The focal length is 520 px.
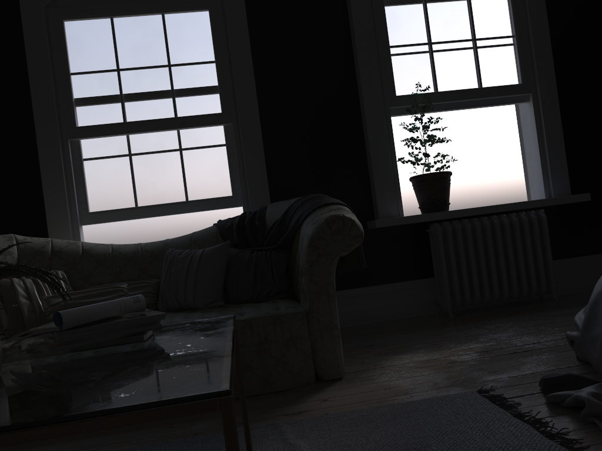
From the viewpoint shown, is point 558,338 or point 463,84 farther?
point 463,84

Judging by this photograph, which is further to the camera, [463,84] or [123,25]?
[463,84]

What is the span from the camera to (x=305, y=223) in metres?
3.32

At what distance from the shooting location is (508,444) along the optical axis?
1845 mm

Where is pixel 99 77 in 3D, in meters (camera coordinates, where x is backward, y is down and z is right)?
(-4.40, -1.34, -1.70)

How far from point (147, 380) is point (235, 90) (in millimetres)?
3731

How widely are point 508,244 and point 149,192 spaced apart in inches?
123

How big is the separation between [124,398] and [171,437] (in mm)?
1561

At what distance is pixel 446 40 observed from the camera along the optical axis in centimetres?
477

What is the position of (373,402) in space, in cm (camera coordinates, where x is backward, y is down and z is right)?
(-251, 80, 35)

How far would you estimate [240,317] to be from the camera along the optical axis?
2.96 meters

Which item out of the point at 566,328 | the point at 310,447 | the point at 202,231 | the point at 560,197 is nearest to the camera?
the point at 310,447

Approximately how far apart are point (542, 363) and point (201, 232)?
2.48m

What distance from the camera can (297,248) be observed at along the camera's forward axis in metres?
3.44

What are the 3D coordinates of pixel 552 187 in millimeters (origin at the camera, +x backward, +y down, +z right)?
(-4802, -451, 2321)

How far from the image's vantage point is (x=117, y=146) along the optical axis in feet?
14.6

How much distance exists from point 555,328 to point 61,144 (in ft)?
13.3

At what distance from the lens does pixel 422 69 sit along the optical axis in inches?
187

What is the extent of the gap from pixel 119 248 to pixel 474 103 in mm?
3374

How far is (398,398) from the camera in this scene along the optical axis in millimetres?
2520

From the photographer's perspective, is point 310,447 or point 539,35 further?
point 539,35

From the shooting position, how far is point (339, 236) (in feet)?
9.81

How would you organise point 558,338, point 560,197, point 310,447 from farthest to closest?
point 560,197, point 558,338, point 310,447
